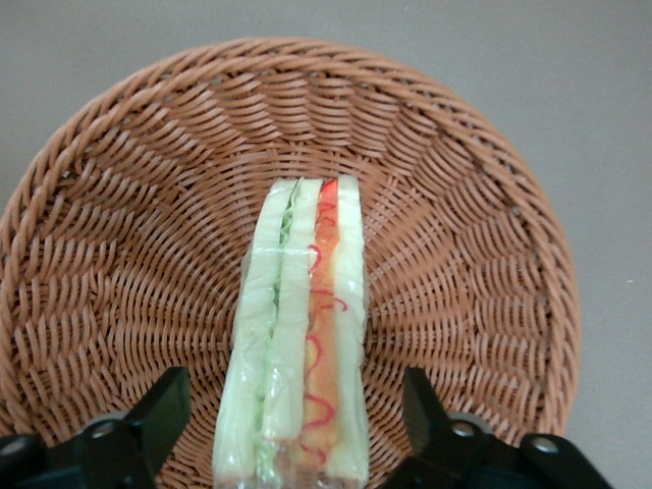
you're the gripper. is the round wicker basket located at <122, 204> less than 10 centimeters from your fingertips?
no

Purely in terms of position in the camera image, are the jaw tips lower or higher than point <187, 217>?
lower

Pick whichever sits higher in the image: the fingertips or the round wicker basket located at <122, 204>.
the round wicker basket located at <122, 204>

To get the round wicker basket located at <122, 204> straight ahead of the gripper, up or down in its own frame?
up

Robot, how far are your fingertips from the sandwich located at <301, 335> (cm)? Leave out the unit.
3

